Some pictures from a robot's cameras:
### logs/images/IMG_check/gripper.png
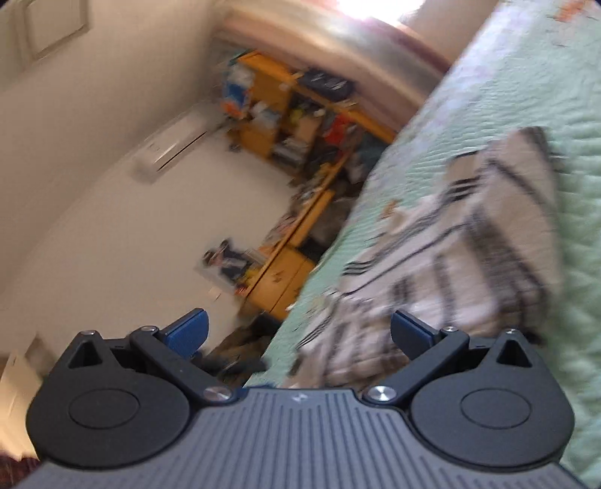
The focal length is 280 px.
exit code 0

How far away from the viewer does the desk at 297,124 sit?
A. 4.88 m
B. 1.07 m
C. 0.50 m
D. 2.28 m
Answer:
D.
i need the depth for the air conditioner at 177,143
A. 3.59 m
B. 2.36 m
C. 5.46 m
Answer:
B.
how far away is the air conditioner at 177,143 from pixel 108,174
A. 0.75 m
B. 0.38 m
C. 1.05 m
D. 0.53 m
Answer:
A.
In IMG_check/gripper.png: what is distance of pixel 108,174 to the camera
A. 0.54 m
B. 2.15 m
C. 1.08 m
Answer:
B.
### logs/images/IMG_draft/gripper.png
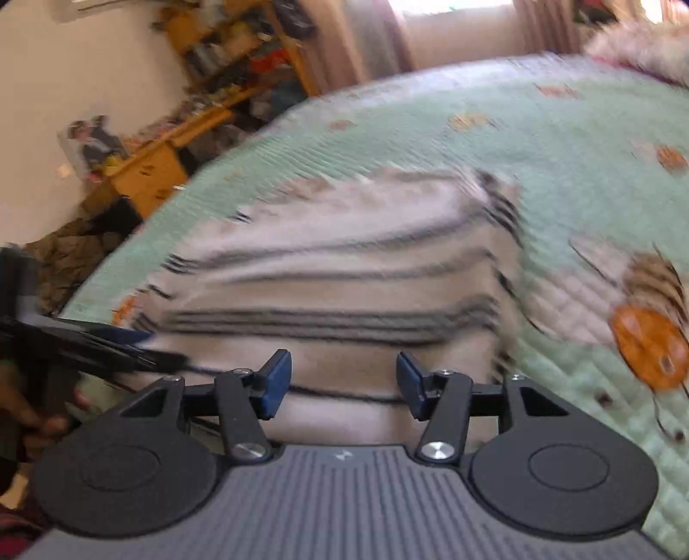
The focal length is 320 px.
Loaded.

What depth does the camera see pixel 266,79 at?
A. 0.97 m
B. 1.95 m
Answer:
B.
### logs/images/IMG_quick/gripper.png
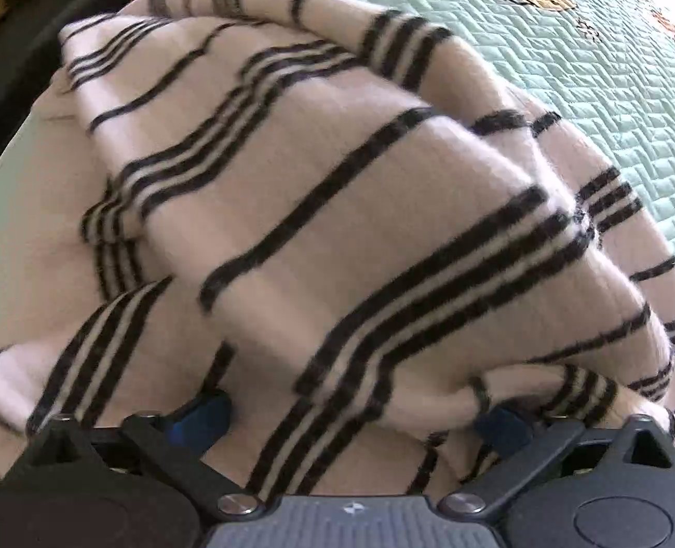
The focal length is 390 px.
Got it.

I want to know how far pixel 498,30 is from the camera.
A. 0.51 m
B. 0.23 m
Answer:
B.
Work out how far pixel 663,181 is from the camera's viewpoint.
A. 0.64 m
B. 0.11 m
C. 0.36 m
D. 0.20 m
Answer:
D.
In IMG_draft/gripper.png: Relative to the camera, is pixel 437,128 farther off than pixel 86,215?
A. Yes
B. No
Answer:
B.
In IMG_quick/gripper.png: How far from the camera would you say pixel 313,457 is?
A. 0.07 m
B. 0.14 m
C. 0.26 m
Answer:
B.
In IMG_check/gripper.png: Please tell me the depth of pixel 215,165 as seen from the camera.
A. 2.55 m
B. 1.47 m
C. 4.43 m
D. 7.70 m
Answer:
A.
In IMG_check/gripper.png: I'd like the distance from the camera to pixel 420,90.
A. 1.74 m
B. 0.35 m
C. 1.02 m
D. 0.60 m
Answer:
A.
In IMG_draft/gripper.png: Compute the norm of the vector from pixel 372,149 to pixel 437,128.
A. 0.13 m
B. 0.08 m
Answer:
A.
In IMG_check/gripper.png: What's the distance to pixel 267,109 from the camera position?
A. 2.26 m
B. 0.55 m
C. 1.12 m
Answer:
A.
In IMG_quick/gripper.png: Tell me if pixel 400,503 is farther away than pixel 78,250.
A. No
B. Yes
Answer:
A.
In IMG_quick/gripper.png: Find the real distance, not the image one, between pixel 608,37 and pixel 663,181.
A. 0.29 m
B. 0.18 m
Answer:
B.
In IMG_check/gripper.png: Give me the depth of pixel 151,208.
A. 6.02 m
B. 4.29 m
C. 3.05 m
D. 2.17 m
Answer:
D.
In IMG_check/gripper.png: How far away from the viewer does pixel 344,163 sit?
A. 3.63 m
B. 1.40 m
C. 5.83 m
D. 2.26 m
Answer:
D.
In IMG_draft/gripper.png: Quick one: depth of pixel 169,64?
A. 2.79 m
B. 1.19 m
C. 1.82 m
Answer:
C.
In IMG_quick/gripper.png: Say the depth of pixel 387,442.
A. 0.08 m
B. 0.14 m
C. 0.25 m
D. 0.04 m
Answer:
B.
